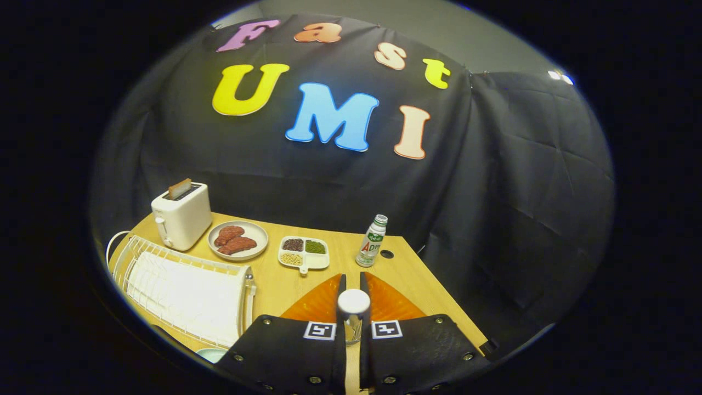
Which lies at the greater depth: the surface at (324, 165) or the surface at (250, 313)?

The surface at (324, 165).

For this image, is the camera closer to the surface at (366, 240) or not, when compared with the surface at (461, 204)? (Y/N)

Y.

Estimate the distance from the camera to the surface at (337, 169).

75 cm.

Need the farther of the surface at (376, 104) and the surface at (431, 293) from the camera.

The surface at (376, 104).

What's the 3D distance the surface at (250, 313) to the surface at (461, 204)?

95 cm.

